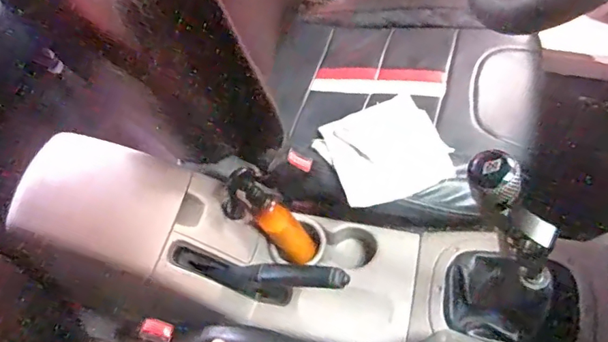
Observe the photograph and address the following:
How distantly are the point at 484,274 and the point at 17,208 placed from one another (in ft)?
2.147

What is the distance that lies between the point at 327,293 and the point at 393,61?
0.449 m

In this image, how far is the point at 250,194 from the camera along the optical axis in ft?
2.375

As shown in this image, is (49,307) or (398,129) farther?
(398,129)

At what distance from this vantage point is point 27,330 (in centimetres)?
64.9

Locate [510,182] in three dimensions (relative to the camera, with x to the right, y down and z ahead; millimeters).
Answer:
(164, 9, 384)

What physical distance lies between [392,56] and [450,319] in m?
0.494

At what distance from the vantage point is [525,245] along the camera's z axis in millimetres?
481

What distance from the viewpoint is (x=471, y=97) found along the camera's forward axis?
2.672 ft

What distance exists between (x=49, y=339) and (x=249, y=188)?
338 mm

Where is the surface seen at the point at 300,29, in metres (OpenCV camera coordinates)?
(-0.008, -0.315, 1.090)

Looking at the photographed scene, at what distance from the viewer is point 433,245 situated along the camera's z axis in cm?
75.5

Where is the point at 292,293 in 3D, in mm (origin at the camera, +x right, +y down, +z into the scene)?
(-17, 191, 761)

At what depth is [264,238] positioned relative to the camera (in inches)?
30.64

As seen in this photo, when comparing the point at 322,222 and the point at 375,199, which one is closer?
the point at 375,199

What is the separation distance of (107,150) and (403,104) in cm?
48.9

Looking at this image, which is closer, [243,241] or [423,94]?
[243,241]

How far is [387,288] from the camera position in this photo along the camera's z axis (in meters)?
0.749

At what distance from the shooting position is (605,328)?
62.7cm

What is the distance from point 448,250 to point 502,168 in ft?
1.239

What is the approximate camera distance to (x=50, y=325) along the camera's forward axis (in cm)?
68.0
